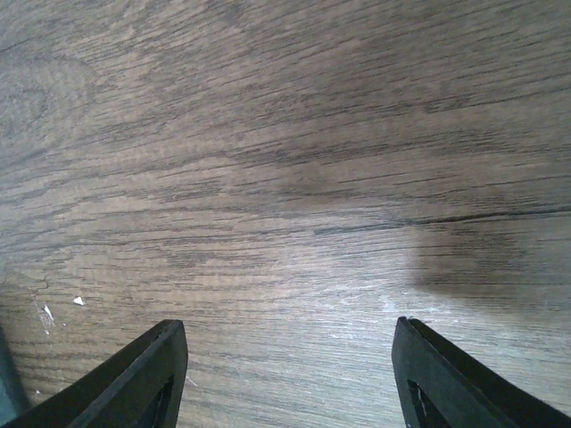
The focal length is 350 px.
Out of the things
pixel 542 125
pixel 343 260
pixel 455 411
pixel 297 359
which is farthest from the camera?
pixel 297 359

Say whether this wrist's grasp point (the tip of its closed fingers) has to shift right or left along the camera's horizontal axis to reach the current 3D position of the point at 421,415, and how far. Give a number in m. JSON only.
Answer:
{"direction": "right", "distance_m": 0.030}

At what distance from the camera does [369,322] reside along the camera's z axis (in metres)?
0.120

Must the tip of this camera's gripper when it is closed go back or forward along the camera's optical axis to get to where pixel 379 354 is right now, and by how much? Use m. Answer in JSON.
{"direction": "forward", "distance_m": 0.026}

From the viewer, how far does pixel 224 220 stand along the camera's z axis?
0.135 meters

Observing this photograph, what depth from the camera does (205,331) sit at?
0.513 ft

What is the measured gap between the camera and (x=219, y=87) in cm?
11.9

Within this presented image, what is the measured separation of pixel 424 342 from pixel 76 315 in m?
0.198

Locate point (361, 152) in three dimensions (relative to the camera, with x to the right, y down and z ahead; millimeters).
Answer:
(24, -19, 105)

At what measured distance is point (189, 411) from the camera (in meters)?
0.179

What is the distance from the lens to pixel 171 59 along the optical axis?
12.4cm

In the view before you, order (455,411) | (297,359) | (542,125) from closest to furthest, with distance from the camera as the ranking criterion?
(455,411) < (542,125) < (297,359)

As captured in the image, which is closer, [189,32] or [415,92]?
[415,92]

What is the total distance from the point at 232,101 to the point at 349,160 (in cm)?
4.5

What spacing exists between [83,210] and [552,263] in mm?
188

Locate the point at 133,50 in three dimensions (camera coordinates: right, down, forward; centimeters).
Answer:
(-5.7, -6.2, 13.1)

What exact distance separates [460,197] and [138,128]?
12.0cm

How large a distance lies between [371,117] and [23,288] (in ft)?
0.770

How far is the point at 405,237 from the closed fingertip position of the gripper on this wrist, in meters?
0.046

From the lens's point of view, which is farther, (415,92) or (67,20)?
(67,20)

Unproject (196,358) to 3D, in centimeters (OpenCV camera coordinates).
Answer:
(-4.1, 6.9, 16.4)

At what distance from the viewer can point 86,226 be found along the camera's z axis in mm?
172

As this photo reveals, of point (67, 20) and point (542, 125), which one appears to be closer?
point (542, 125)

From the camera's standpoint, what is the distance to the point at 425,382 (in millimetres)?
75

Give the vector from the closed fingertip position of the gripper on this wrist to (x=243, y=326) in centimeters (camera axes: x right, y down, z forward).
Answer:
(-1.9, 1.3, 5.1)

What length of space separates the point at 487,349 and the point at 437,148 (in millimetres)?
63

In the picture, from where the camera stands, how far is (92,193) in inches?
6.45
